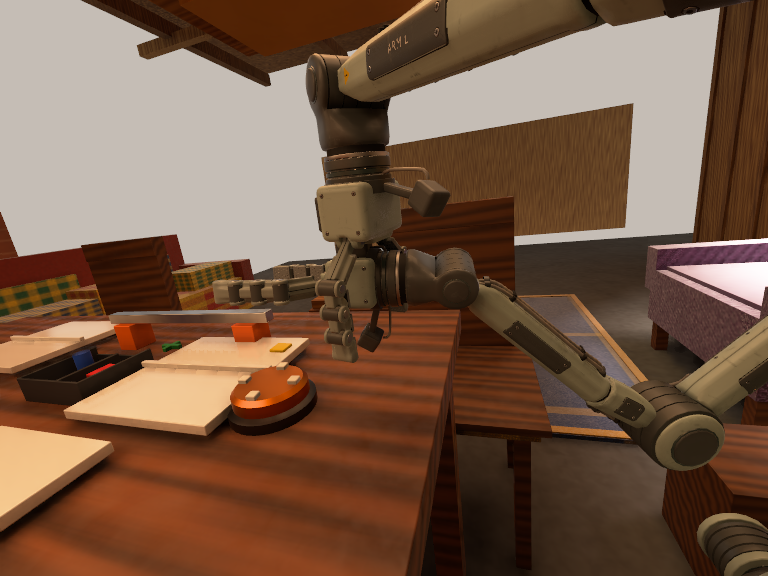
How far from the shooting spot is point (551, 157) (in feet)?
21.138

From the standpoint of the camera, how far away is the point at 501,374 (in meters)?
0.993

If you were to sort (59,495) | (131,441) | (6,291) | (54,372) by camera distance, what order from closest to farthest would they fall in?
(59,495)
(131,441)
(54,372)
(6,291)

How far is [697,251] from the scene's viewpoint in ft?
5.857

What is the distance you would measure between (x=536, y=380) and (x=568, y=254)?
4430 mm

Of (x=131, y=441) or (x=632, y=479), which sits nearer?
(x=131, y=441)

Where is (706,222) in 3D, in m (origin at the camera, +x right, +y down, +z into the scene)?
(3.762, -0.764, 3.851)

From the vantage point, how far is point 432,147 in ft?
22.951

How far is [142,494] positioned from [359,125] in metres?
0.424

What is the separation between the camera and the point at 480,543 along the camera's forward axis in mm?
1002

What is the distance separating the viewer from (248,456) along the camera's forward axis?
376mm

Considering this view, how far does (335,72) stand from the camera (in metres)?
0.271

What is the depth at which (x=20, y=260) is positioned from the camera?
2200 mm

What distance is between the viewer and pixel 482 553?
0.974m

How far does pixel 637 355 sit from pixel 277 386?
2.206 m

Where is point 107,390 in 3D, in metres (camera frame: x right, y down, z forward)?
(-0.437, 0.162, 0.522)

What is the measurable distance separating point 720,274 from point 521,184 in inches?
221.43

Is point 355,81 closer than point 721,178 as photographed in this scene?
Yes

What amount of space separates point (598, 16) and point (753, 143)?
475.4cm

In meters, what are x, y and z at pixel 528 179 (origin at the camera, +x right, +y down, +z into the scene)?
(2.914, -2.188, 6.658)

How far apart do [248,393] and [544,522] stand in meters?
1.100

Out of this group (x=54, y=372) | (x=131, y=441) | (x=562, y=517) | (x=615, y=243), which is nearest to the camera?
(x=131, y=441)

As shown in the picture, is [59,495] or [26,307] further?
[26,307]
